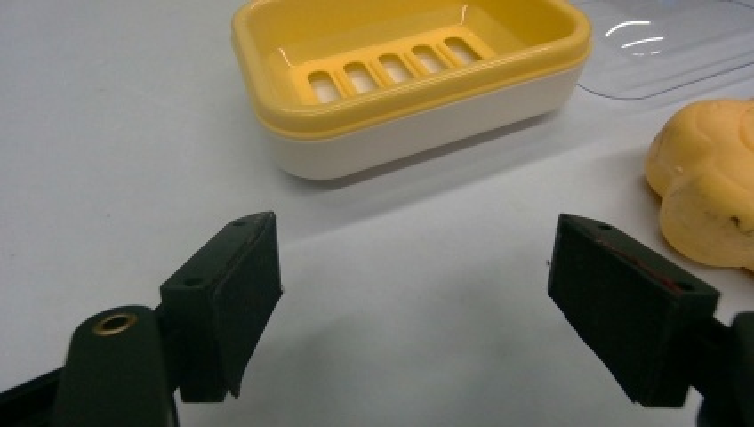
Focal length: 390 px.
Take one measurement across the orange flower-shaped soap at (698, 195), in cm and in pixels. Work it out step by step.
Actual size ≈ 4.9 cm
Endpoints: (698, 102), (698, 262)
Apparent size = 262 − 102 = 160 px
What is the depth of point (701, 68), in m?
0.182
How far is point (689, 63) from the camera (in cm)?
18.5
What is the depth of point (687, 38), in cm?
19.8
